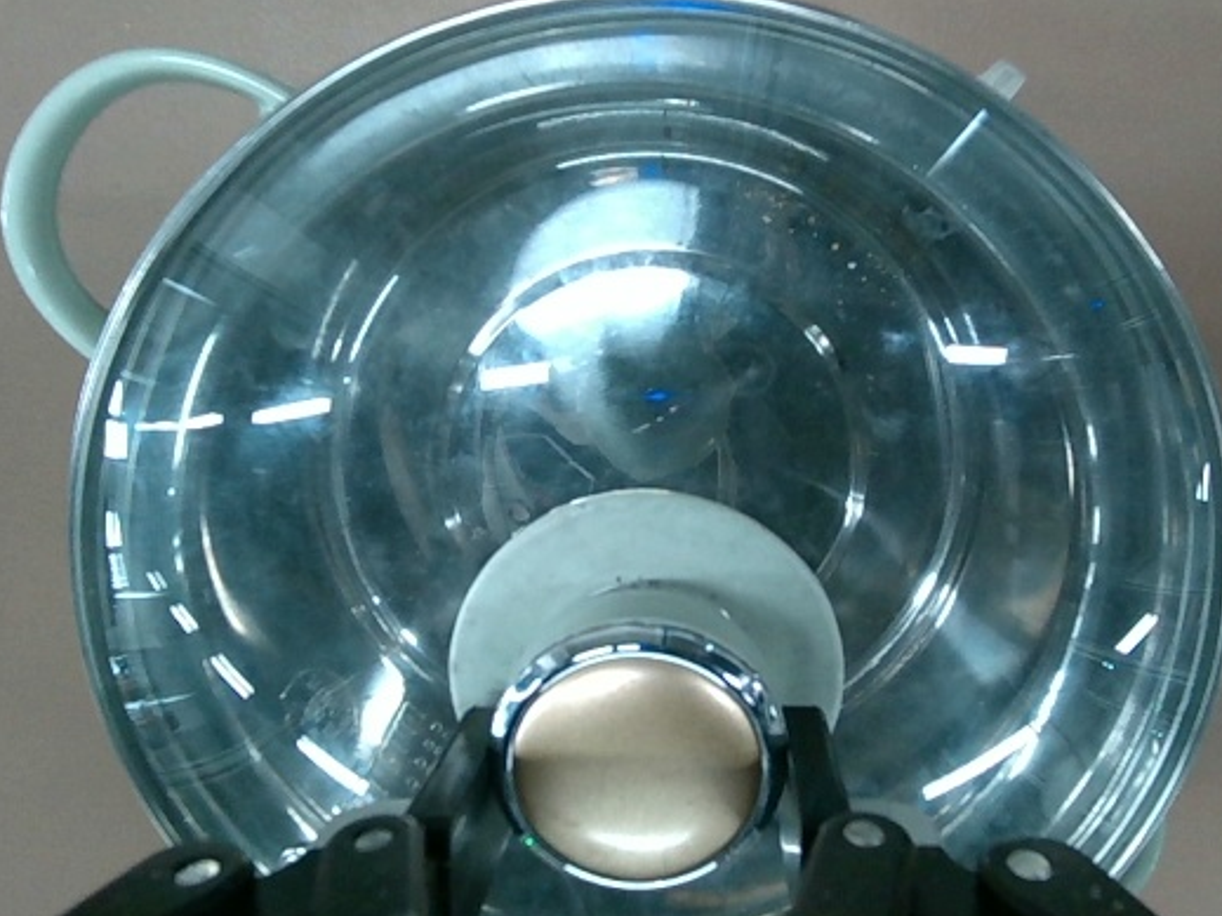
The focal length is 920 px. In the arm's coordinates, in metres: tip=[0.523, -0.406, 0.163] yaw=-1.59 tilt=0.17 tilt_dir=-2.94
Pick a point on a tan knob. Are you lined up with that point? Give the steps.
Tan knob: pixel (639, 778)
Where the gripper would land: (642, 755)
Gap right in the picture: about 0.000 m
Gap up in the picture: about 0.012 m (measured parallel to the ground, though from here the point appears below the landing spot)
Picture right, in the arm's axes = (cos(yaw), sin(yaw)) = (cos(-1.59), sin(-1.59)) = (-0.019, -1.000)
Picture up, in the arm's axes = (-sin(yaw), cos(yaw)) = (1.000, -0.019)
Move = gap right * picture right + gap up * picture up = 0.000 * (-0.019, -1.000) + 0.012 * (1.000, -0.019) = (0.012, 0.000) m
New position = tip + move = (0.523, -0.406) + (0.012, 0.000) = (0.535, -0.406) m
Length of the move = sqrt(0.012^2 + 0.000^2) = 0.012 m
Lined up (within 0.02 m)? 0.012 < 0.02, so yes
